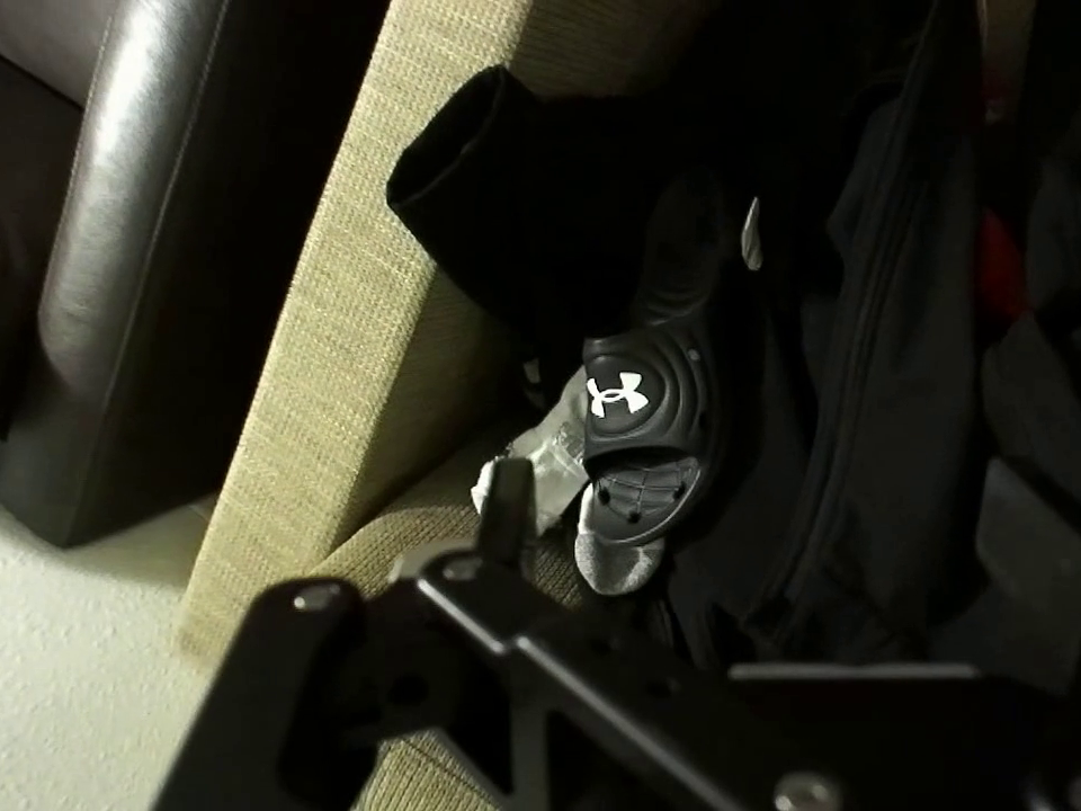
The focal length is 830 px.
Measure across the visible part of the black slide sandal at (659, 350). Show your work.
Actual size ≈ 27.3 cm
Opposite edges: (639, 544), (677, 179)
Size in the image = √((677 − 639)² + (544 − 179)²) = 367 px
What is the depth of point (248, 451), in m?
0.677
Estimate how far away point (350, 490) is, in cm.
65.4
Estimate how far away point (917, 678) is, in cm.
9.9
